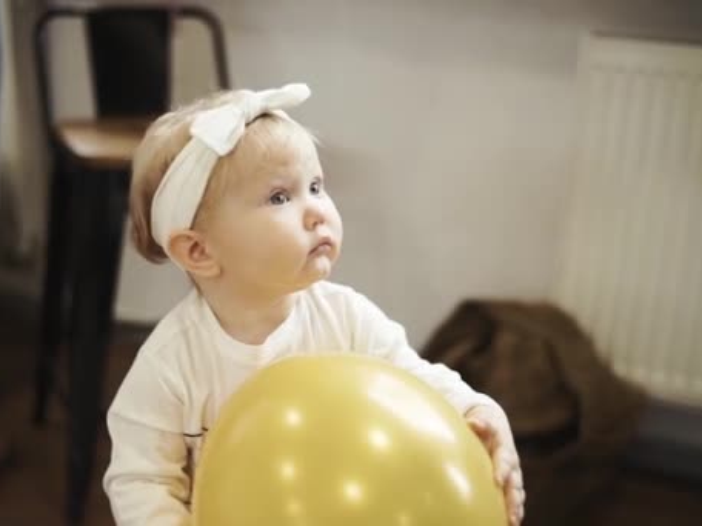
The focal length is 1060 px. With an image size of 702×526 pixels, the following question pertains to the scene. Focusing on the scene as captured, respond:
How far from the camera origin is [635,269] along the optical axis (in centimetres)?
177

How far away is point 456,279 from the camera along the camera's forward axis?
196 cm

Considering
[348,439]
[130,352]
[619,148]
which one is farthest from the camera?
[130,352]

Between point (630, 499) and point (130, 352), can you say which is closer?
point (630, 499)

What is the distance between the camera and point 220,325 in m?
0.92

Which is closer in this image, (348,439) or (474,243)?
(348,439)

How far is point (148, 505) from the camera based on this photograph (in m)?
0.86

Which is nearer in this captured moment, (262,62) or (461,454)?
(461,454)

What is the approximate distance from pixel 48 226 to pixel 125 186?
29 cm

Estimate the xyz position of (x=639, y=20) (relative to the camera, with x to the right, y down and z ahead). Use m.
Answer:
(0.47, -0.39, 1.72)

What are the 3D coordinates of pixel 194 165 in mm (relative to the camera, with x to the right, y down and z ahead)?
(-124, -77, 836)

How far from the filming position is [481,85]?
1.84 meters

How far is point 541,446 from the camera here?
171 cm

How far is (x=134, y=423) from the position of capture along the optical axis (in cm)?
88

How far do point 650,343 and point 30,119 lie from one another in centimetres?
136

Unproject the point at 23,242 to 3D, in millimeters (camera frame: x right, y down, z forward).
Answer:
(-743, -47, 2395)

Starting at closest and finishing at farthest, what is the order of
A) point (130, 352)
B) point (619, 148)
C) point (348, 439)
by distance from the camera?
point (348, 439) → point (619, 148) → point (130, 352)

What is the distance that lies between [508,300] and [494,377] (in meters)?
0.21

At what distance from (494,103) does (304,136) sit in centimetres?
102

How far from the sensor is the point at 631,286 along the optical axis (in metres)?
1.78

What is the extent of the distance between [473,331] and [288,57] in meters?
0.61

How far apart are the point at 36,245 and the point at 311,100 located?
0.81m

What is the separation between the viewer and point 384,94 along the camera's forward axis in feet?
6.27
